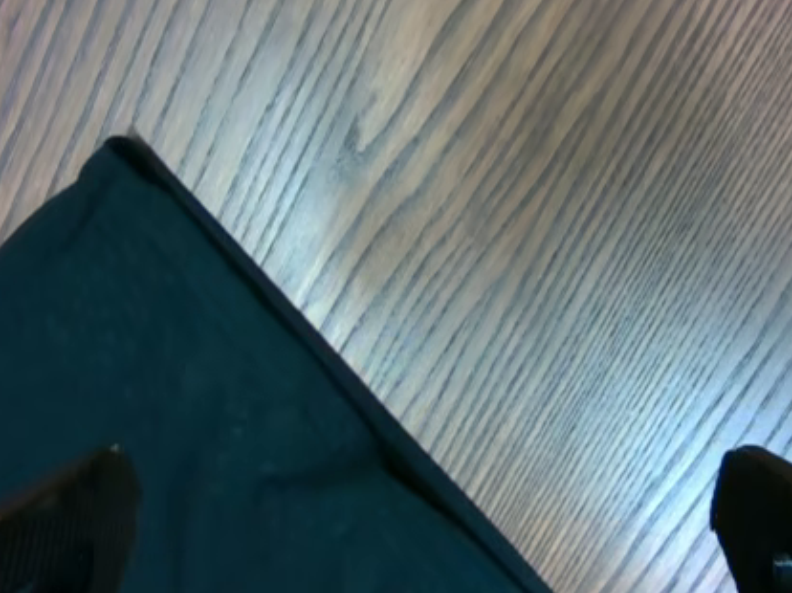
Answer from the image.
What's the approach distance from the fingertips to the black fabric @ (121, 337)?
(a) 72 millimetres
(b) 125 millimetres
b
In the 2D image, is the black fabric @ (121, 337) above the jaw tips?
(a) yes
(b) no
a
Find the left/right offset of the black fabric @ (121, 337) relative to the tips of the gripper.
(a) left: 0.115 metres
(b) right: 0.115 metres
a
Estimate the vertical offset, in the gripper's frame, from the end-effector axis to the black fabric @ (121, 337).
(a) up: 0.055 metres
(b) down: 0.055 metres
b
